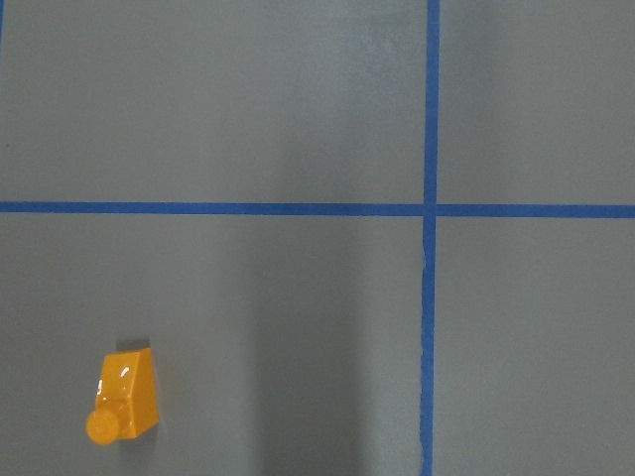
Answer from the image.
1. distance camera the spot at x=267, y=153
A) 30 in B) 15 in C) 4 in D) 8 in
B
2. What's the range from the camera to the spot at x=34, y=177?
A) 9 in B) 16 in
B
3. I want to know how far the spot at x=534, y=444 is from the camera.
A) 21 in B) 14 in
B
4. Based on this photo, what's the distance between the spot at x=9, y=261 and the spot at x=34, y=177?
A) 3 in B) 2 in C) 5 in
A
